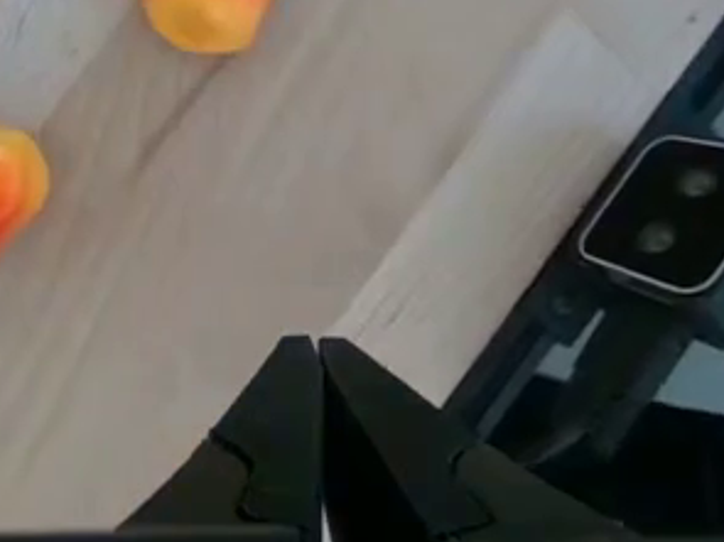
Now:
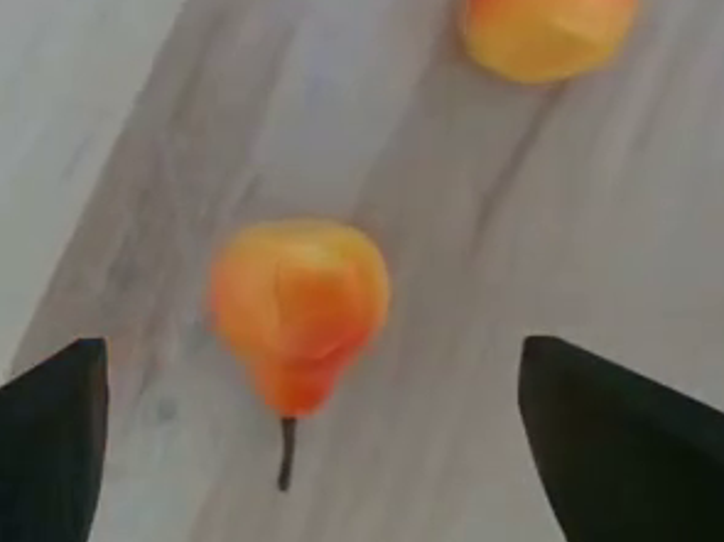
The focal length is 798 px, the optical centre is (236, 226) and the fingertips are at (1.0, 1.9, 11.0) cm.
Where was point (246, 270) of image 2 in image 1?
out of view
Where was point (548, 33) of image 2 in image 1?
[200, 15]
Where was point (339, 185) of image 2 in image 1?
[34, 102]
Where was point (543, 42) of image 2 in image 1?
[197, 22]
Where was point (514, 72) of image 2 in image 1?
[175, 39]
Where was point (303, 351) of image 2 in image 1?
out of view
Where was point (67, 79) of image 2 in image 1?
out of view
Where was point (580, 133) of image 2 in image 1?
[233, 102]
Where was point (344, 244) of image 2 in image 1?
[15, 143]
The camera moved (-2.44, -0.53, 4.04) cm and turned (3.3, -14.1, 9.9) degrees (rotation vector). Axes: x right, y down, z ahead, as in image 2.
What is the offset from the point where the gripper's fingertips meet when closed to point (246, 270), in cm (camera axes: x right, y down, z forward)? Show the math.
In image 1: out of view, so can't triangulate
Depth ≈ 13.1 cm
Right of the camera = (x − centre x) × depth / focal length = (246 − 236) × 13.1 / 798 = 0.2 cm
Down from the camera = (y − centre y) × depth / focal length = (270 − 226) × 13.1 / 798 = 0.7 cm
Offset = (right, down, depth) − fingertips = (0.2, 0.7, 13.1) − (1.0, 1.9, 11.0) = (-0.8, -1.2, 2.1) cm
Between the fingers? no
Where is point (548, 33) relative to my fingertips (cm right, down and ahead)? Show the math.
In image 1: (200, 15)
Lens distortion: small
With the camera's turn undone = (200, 15) rotated by (-3.3, 14.1, -9.9) degrees = (365, 53)
Disparity in x = 365 − 548 = -183 px
Pixels from centre = 365 − 236 = 129 px
Depth = (focal length × move right − pixels from centre × move ahead) / disparity = (798 × (-2.44) − 129 × 4.04) / (-183) = (-1947.12 − 521.16) / (-183) = -2468.28 / (-183) = 13.5 cm
Right of the camera = (x − centre x) × depth / focal length = (548 − 236) × 13.5 / 798 = 5.3 cm
Down from the camera = (y − centre y) × depth / focal length = (33 − 226) × 13.5 / 798 = -3.3 cm
Offset = (right, down, depth) − fingertips = (5.3, -3.3, 13.5) − (1.0, 1.9, 11.0) = (4.3, -5.2, 2.5) cm
Between the fingers? no
